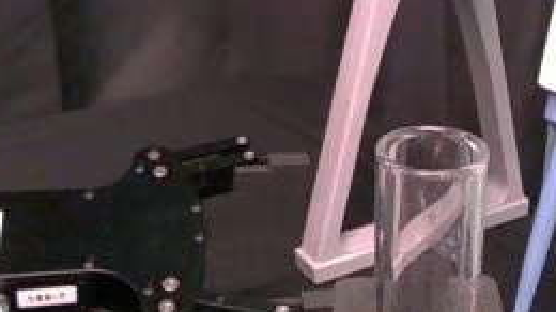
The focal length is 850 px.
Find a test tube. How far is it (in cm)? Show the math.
Position in the image: (441, 236)
Edges: (378, 297), (476, 301)
Span in the image = sqrt((476 - 378)^2 + (301 - 297)^2) = 98 px
True span: about 1.6 cm
Depth = focal length * true span / span in the image = 850 * 1.6 / 98 = 13.9 cm
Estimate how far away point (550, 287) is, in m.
0.502
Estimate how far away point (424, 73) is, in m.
0.935
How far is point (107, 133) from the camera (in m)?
0.711
